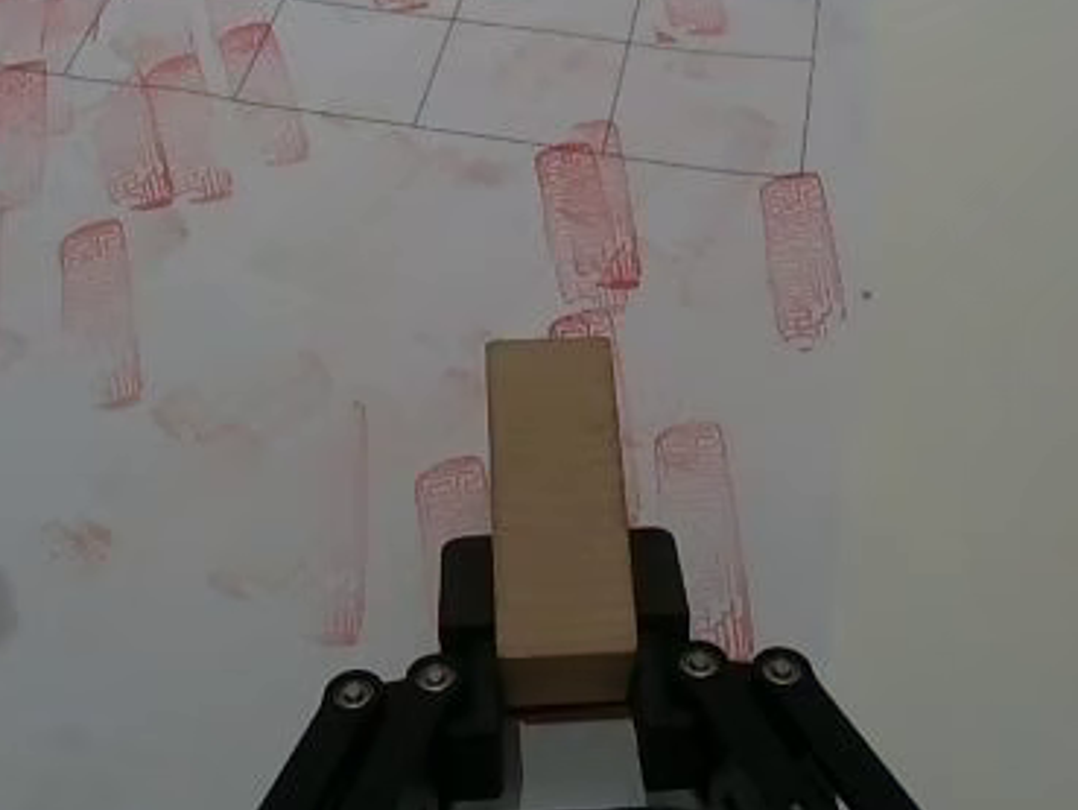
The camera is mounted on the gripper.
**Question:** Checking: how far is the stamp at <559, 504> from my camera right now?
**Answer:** Around 0.16 meters

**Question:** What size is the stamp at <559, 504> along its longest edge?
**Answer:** Around 0.05 meters

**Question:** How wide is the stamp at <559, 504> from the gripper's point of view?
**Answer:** Around 0.02 meters

